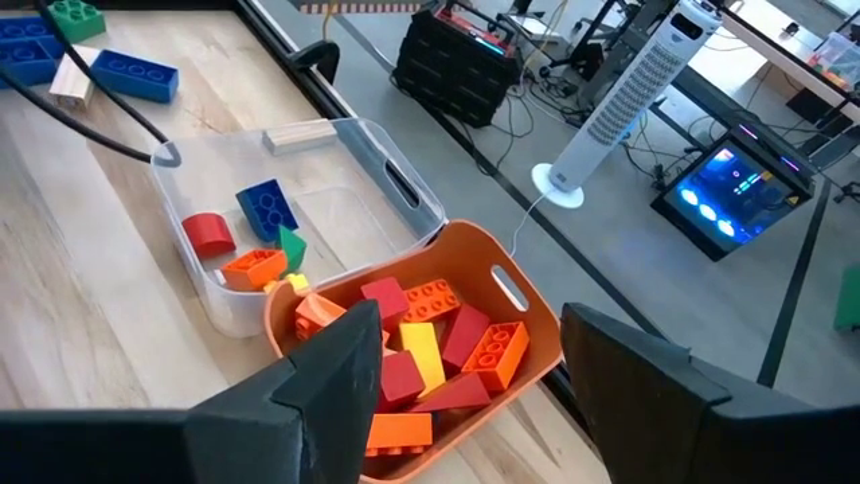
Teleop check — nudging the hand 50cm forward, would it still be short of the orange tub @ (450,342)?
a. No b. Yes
a
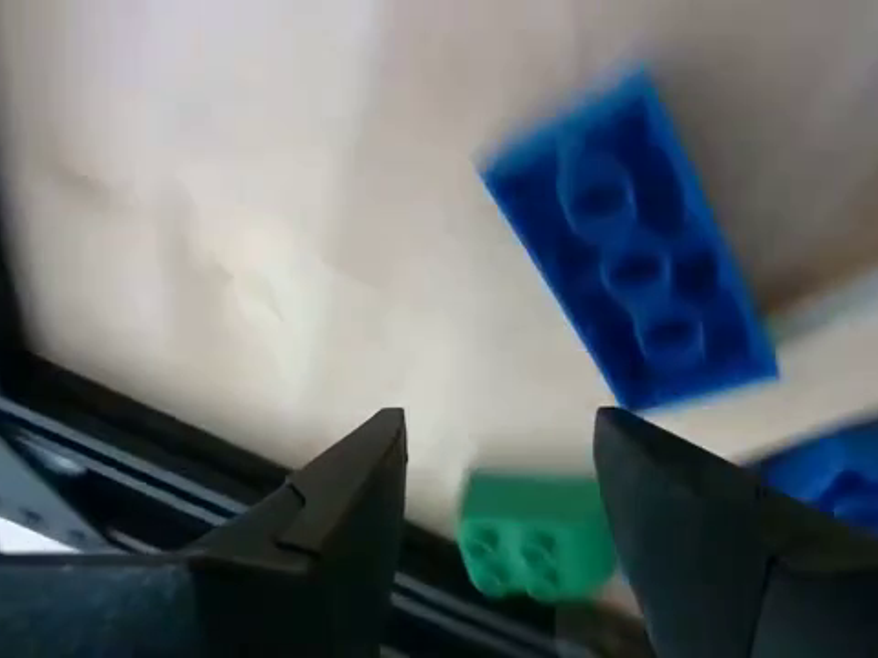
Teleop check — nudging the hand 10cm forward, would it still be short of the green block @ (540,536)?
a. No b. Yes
a
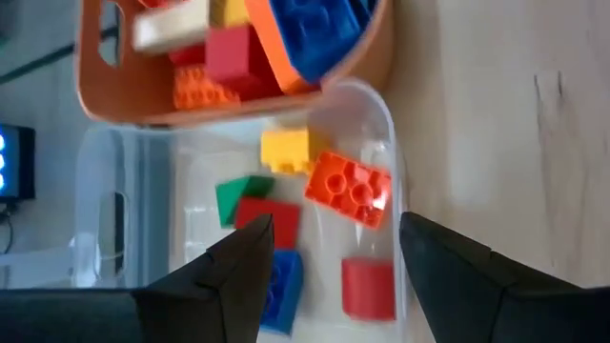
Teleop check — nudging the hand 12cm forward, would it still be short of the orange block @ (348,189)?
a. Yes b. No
b
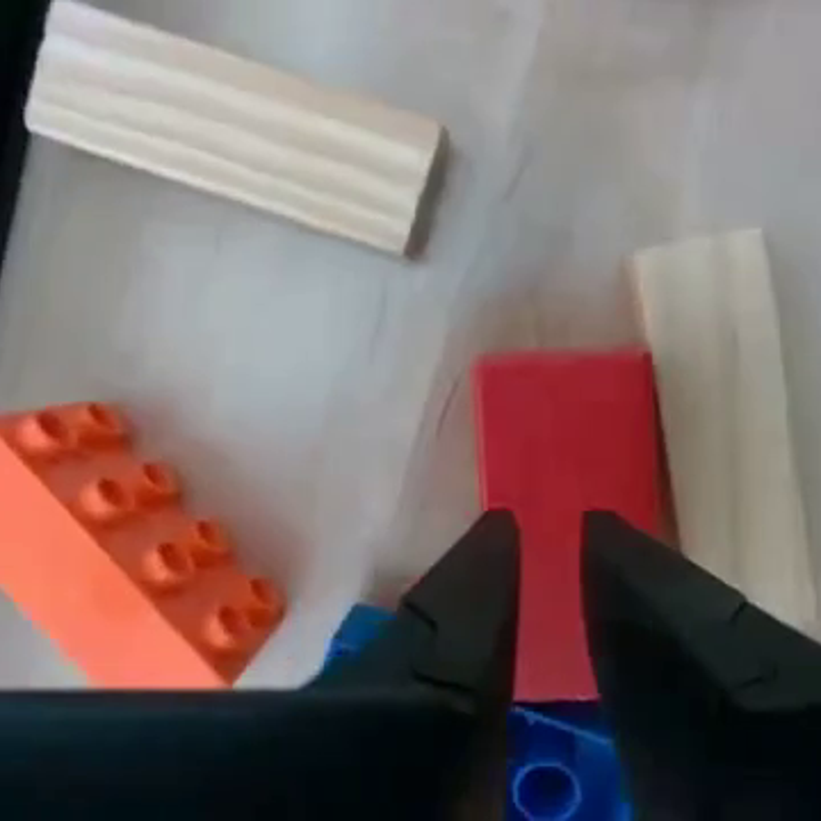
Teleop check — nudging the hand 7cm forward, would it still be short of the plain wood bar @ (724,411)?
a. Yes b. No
b
